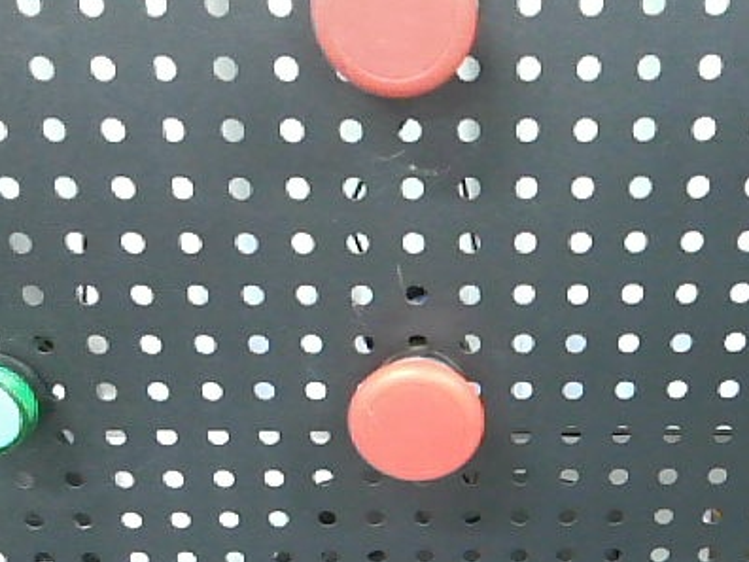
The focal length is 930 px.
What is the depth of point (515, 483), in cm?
30.0
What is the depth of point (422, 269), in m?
0.268
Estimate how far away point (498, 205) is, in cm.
25.9
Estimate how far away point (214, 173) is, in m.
0.255
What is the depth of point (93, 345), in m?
0.279
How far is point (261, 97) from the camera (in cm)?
24.7
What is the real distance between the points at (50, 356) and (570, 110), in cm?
17.0
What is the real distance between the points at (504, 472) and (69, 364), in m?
0.137
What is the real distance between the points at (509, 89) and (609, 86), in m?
0.026
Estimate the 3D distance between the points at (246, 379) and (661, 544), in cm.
14.4
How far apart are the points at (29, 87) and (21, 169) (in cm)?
2.3
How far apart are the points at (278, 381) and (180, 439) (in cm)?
3.9
